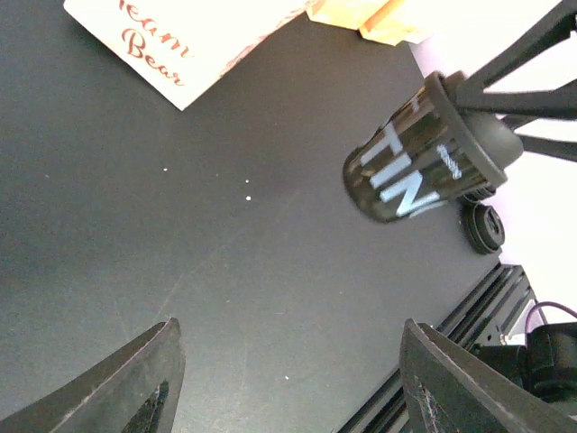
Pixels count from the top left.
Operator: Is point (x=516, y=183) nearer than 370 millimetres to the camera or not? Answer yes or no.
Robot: No
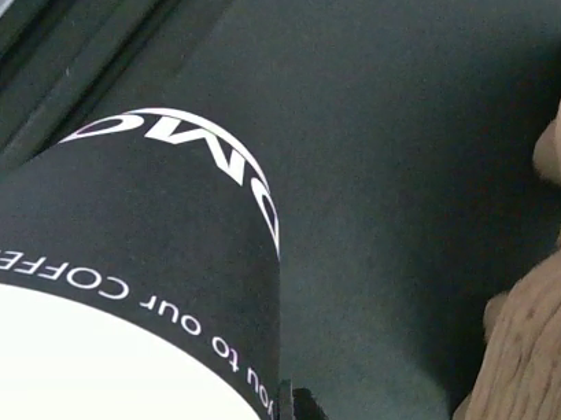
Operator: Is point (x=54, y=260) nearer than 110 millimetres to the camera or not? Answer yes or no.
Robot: Yes
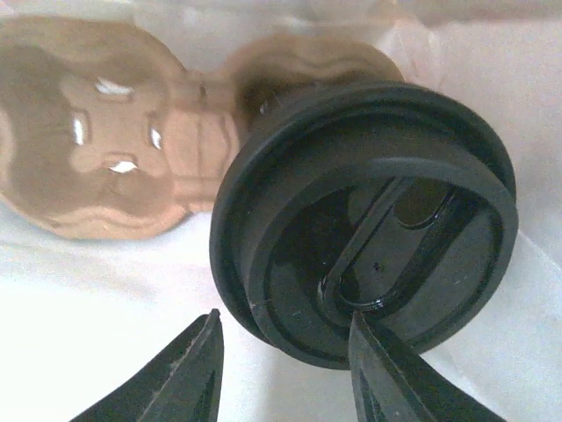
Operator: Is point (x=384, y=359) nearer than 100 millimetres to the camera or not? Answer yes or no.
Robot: Yes
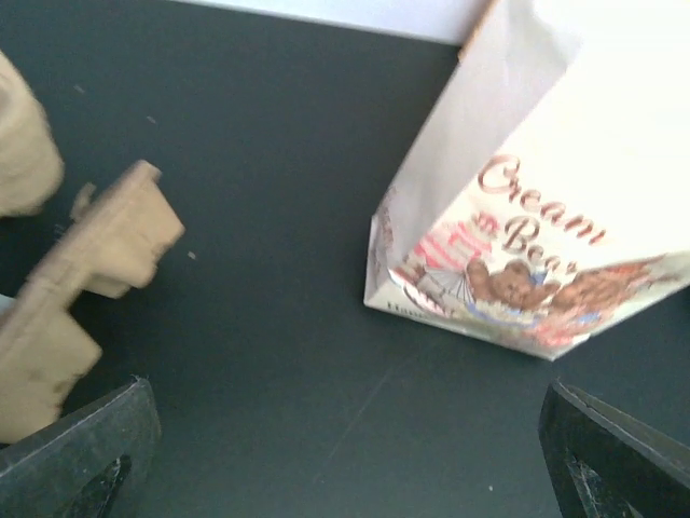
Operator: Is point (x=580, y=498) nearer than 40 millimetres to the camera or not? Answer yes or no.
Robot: No
